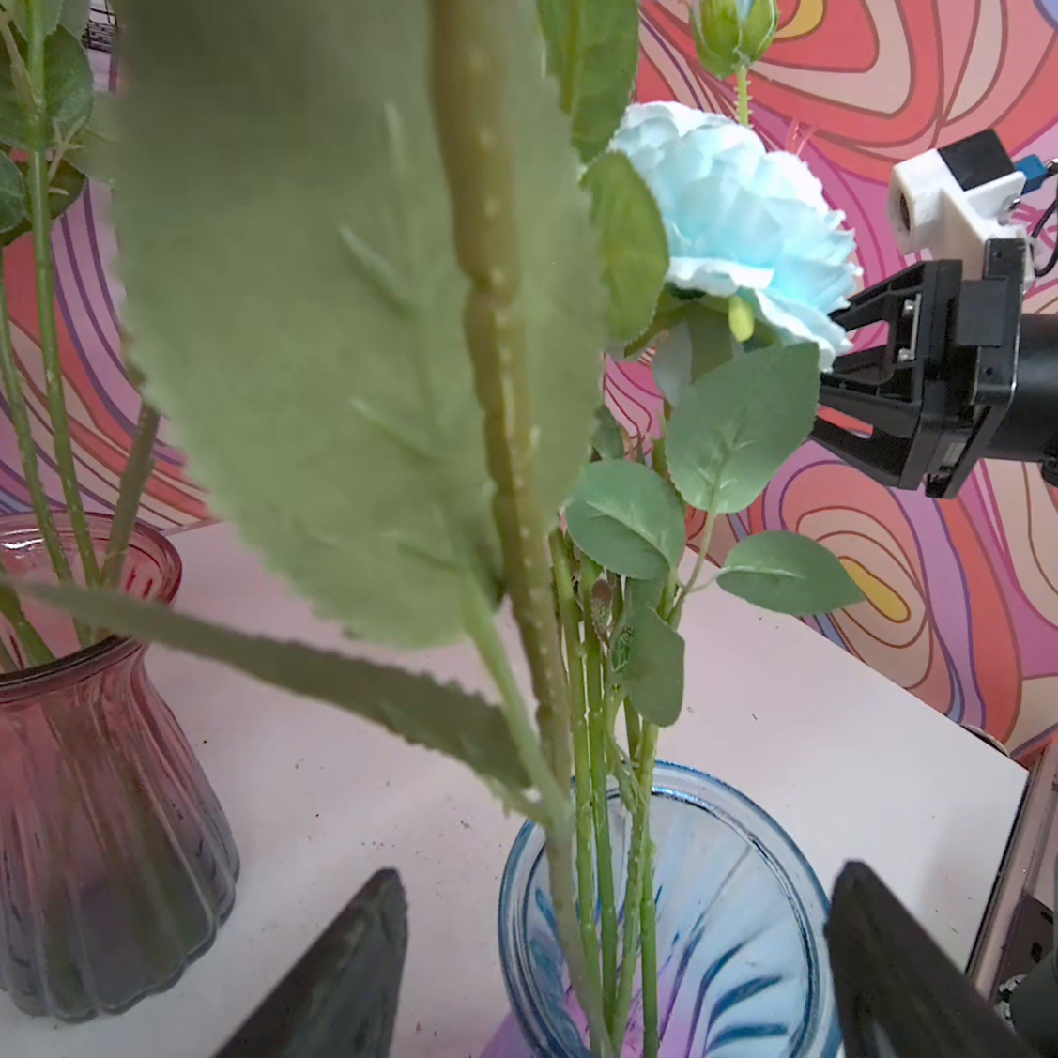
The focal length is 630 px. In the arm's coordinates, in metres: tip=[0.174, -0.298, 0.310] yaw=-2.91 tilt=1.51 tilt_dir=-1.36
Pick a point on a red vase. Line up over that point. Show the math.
Red vase: pixel (87, 775)
Going straight down, the gripper lands: below the image
Gap right in the image ≈ -0.178 m
Gap up in the image ≈ 0.122 m
Image right, in the arm's axes = (cos(yaw), sin(yaw)) = (cos(-2.91), sin(-2.91)) = (-0.973, -0.230)
Image up, in the arm's axes = (-sin(yaw), cos(yaw)) = (0.230, -0.973)
Move = gap right * image right + gap up * image up = -0.178 * (-0.973, -0.230) + 0.122 * (0.230, -0.973) = (0.201, -0.078) m
Goal = tip + move = (0.174, -0.298) + (0.201, -0.078) = (0.375, -0.376) m
Length of the move = sqrt(0.201^2 + (-0.078)^2) = 0.216 m
Lined up already (within 0.02 m)? 0.216 >= 0.02, so no
